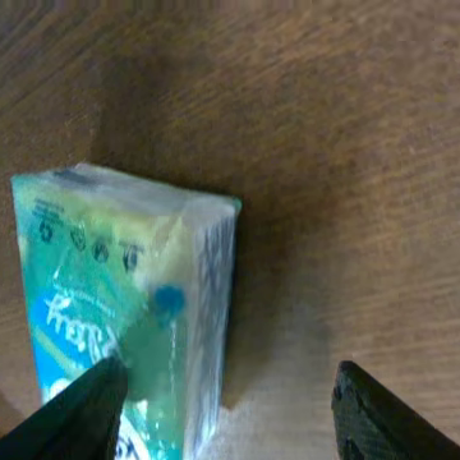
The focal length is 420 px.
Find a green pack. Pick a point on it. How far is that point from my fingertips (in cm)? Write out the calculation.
Where the fingertips would meet: at (225, 381), depth ≈ 9.5 cm
Green pack: at (128, 294), depth ≈ 8.6 cm
Forward = object depth - fingertip depth = 8.6 - 9.5 = -0.9 cm
Right of the fingertips ≈ -2.0 cm
Down from the fingertips ≈ -2.1 cm
Straight-line distance = √(forward² + right² + down²) = √((-0.9)² + (-2.0)² + (-2.1)²) = 3.0 cm
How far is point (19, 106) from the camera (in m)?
0.125
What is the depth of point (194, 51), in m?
0.096
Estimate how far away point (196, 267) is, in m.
0.085
